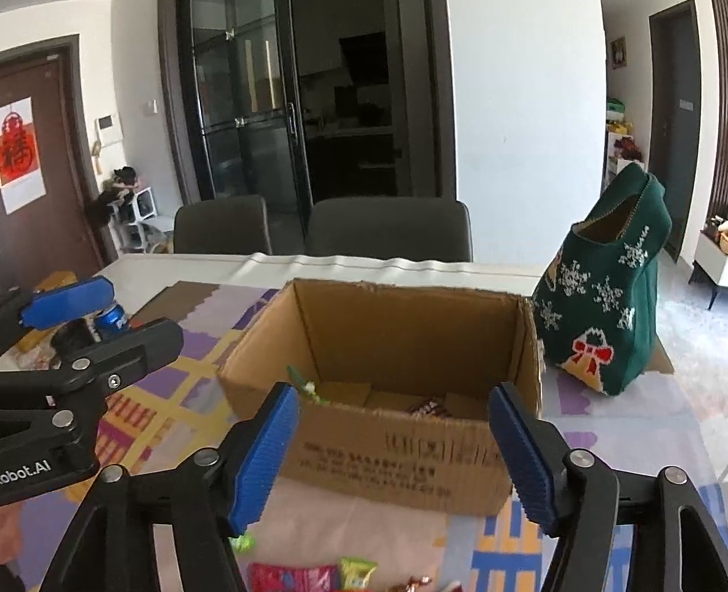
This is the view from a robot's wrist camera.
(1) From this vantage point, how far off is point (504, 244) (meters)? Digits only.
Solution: 1.339
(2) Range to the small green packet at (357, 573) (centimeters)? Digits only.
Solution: 21.0
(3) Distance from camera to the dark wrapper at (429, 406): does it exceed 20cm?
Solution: yes
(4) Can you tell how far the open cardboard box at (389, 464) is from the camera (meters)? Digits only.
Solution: 0.226
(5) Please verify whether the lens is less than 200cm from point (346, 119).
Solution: no
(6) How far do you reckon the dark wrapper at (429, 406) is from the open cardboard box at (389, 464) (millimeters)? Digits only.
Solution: 127
